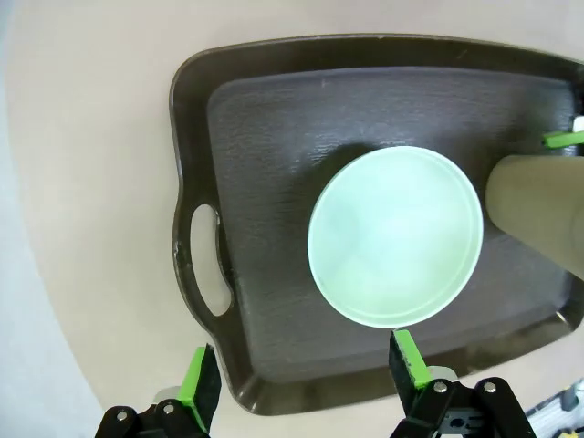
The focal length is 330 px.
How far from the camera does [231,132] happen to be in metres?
0.224

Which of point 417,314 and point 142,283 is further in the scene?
point 142,283

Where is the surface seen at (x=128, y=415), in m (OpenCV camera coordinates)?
(-0.053, 0.062, 0.086)

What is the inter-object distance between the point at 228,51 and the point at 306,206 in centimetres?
12.0

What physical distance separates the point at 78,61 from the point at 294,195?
8.15 inches

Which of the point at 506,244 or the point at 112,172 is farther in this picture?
the point at 506,244

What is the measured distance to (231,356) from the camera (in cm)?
25.0

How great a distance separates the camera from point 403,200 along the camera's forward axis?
22.3cm

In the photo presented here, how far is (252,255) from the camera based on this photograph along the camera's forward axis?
0.807ft

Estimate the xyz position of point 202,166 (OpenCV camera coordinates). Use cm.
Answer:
(-6.1, -4.0, 22.0)

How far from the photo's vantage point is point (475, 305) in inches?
10.50

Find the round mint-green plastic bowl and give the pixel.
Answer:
[395,234]

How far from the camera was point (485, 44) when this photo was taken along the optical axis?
18.7cm

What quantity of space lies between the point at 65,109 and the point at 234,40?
0.148 meters

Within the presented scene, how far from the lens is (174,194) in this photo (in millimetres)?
235

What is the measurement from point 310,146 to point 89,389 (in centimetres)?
33.4

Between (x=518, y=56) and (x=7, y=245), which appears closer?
(x=518, y=56)

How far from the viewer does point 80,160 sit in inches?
8.84
